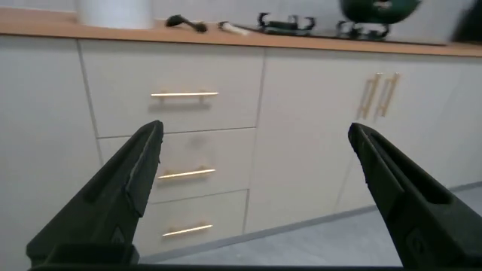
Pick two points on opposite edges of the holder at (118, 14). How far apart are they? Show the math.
Real size ≈ 14.5 cm
Endpoints: (77, 14), (151, 14)
Apparent size = 151 - 77 = 74 px
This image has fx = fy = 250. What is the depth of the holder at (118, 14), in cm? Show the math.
Distance = focal length × real size / apparent size = 250 × 14.5 / 74 = 49.0 cm
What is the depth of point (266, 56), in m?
0.65
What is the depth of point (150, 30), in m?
0.51
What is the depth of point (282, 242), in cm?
100.6
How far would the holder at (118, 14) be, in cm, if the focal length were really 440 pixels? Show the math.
Distance = focal length × real size / apparent size = 440 × 14.5 / 74 = 86.2 cm
